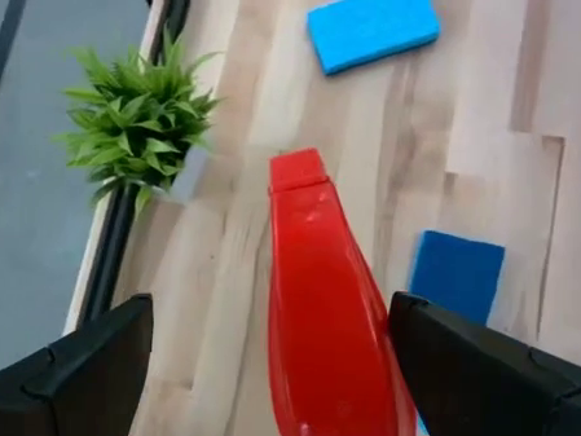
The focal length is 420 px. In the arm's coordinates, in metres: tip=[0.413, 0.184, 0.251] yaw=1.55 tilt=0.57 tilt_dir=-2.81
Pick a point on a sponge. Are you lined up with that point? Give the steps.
Sponge: pixel (457, 267)
Going straight down, the gripper lands at: (274, 309)
Gap right in the image ≈ 0.111 m
Gap up in the image ≈ 0.035 m
Image right, in the arm's axes = (cos(yaw), sin(yaw)) = (cos(1.55), sin(1.55)) = (0.021, 1.000)
Image up, in the arm's axes = (-sin(yaw), cos(yaw)) = (-1.000, 0.021)
Move = gap right * image right + gap up * image up = 0.111 * (0.021, 1.000) + 0.035 * (-1.000, 0.021) = (-0.033, 0.112) m
New position = tip + move = (0.413, 0.184) + (-0.033, 0.112) = (0.380, 0.296) m
Distance to move = sqrt((-0.033)^2 + 0.112^2) = 0.117 m
Lined up (within 0.02 m)? 0.117 >= 0.02, so no
